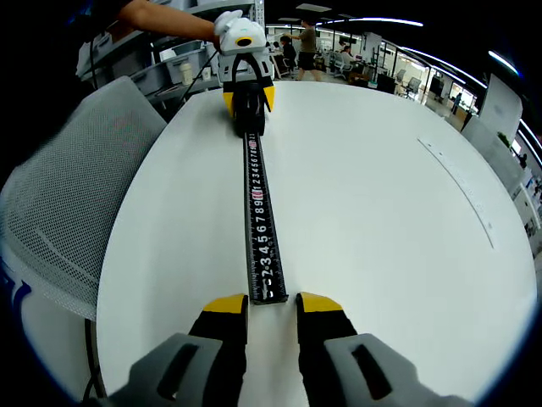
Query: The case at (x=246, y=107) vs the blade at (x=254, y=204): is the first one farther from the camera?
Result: Yes.
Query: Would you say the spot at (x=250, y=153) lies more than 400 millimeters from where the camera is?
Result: No.
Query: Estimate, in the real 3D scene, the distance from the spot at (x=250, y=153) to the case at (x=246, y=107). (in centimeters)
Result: My estimate is 8.1 centimeters.
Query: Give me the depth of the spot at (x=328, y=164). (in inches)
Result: 8.6 inches or so.
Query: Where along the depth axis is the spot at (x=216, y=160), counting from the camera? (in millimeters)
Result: 230 millimeters or so.
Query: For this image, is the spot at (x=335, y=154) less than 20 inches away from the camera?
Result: Yes.
